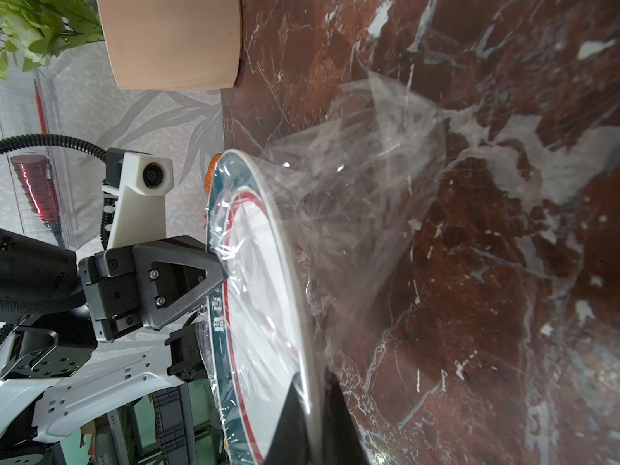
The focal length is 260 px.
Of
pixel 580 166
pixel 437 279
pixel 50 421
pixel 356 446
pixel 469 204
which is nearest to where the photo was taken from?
pixel 356 446

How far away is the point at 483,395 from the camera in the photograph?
0.13m

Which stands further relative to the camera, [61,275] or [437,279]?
[61,275]

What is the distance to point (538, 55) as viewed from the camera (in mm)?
101

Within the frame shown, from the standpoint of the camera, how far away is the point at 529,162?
0.11 meters

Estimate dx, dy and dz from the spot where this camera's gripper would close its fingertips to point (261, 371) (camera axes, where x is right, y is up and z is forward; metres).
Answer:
(-0.031, -0.027, 0.063)

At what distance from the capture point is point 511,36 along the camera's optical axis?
0.11 meters

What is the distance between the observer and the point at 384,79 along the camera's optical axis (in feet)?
0.56

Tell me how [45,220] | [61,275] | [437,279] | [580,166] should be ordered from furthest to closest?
[45,220] > [61,275] > [437,279] > [580,166]

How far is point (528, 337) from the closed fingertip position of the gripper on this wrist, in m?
0.10

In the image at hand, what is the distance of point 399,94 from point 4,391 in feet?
1.45

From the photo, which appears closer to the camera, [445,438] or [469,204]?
[469,204]

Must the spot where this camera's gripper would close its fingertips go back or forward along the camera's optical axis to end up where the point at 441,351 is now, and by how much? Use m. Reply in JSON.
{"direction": "forward", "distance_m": 0.059}

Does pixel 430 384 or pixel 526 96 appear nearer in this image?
pixel 526 96

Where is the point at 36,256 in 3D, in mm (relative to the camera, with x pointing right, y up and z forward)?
(-237, -20, 228)

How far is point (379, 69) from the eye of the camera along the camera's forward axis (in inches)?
6.87

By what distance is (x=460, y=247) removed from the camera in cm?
13.7

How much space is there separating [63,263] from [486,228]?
1.089 ft

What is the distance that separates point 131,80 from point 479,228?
0.49 m

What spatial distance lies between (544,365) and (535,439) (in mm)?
34

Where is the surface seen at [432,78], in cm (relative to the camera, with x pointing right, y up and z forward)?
(6.7, 7.8, 14.2)

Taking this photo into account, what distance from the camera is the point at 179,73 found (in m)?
0.41

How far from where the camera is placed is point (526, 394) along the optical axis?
117 mm

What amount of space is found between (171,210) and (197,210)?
0.06 m

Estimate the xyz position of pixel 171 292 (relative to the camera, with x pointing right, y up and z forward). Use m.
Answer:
(-0.116, -0.047, 0.220)

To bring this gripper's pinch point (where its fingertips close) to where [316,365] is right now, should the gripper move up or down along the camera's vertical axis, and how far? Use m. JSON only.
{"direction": "up", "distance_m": 0.017}

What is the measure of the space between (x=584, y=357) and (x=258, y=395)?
16.0 cm
